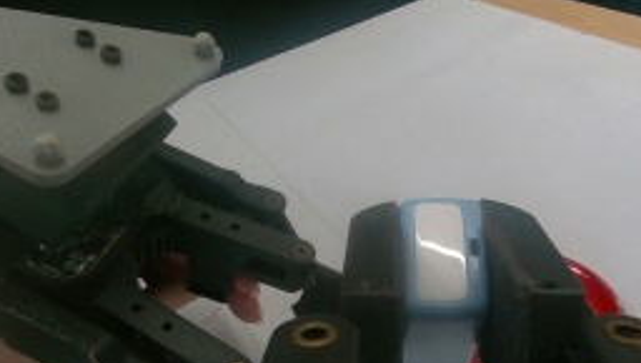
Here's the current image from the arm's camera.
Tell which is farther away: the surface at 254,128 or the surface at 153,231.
the surface at 254,128
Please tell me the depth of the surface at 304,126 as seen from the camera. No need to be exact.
about 43cm
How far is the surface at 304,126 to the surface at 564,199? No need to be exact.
about 21cm
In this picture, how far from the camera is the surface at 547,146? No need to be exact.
about 34cm
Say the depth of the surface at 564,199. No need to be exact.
about 29cm
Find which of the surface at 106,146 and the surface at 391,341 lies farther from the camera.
the surface at 106,146
